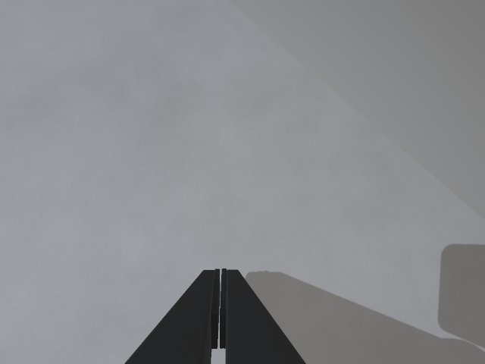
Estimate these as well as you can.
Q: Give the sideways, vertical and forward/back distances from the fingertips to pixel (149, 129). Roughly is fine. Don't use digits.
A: left four centimetres, up six centimetres, forward five centimetres
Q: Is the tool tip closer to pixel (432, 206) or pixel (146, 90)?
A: pixel (146, 90)
